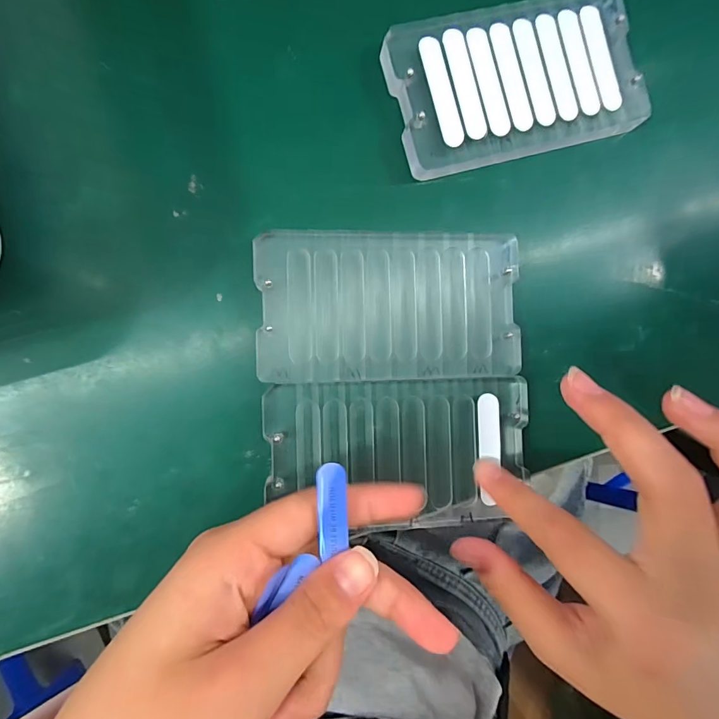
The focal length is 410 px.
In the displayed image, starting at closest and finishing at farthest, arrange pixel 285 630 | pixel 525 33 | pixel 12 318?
pixel 285 630, pixel 12 318, pixel 525 33

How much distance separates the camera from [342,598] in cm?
13.2

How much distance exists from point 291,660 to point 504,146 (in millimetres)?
226

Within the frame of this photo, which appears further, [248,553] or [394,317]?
[394,317]

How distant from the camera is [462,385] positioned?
19.5cm

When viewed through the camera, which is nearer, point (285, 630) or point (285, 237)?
point (285, 630)

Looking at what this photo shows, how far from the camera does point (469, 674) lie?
0.984 feet

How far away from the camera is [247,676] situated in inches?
4.48

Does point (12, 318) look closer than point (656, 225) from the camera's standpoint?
Yes

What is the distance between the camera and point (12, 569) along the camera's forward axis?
7.01 inches

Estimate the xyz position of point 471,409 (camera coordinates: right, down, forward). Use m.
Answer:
(0.052, 0.024, 0.195)

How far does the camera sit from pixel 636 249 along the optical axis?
0.220 meters

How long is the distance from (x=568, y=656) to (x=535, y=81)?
10.02 inches

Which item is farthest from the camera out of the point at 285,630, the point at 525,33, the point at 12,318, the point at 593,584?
the point at 525,33

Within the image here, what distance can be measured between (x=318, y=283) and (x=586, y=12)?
0.188 meters

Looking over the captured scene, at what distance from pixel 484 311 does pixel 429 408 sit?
0.174 ft

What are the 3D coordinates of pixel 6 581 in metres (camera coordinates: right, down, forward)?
(-0.156, 0.098, 0.177)

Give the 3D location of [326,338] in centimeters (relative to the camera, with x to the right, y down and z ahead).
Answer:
(-1.5, -0.9, 18.6)

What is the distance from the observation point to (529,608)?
0.559ft

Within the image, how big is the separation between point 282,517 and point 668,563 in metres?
0.132

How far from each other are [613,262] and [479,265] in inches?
3.14

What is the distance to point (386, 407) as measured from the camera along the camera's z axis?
190 millimetres

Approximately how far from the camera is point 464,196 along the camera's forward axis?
0.208 meters
